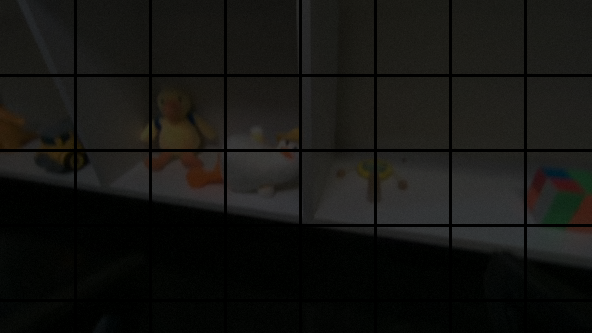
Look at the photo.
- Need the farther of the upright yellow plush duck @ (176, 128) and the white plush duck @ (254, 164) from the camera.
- the upright yellow plush duck
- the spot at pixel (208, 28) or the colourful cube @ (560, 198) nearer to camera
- the colourful cube @ (560, 198)
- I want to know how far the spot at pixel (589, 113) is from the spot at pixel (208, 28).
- roughly 55.4 centimetres
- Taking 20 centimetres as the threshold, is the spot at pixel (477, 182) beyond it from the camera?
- yes
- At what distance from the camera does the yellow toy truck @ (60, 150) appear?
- roughly 46.6 centimetres
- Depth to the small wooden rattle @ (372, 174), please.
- roughly 43.0 centimetres
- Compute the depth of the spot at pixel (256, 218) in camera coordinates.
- roughly 50.1 centimetres
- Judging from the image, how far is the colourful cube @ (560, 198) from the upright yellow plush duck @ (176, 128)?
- roughly 50.8 centimetres
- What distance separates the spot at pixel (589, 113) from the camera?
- roughly 41.6 centimetres
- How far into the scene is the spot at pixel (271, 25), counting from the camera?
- roughly 42.8 centimetres
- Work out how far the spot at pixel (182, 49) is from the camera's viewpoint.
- roughly 48.1 centimetres
